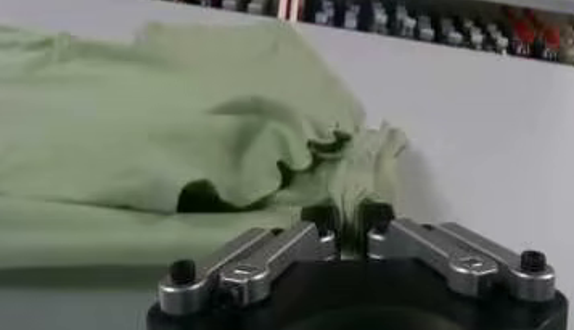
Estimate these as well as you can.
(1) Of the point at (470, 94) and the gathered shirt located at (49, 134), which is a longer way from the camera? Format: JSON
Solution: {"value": "point at (470, 94)"}
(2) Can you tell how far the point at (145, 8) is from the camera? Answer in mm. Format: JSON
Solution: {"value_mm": 622}
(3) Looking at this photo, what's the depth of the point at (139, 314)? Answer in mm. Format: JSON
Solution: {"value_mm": 255}
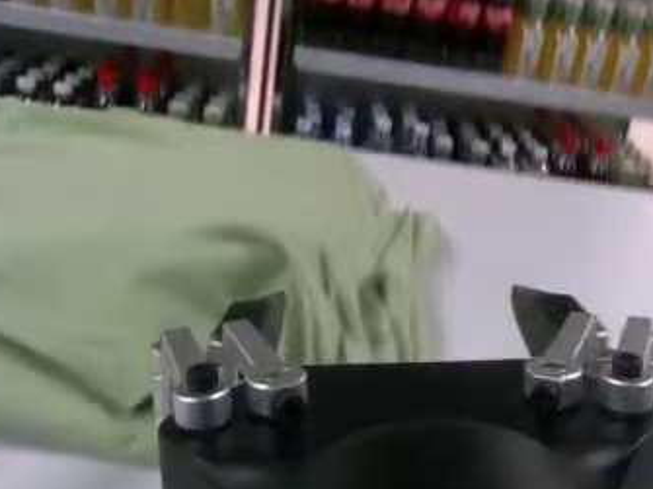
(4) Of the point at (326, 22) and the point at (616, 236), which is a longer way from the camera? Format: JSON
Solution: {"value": "point at (326, 22)"}
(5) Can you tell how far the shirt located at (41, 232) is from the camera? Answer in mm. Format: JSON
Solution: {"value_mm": 341}
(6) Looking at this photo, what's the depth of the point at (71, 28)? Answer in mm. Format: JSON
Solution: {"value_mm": 1277}
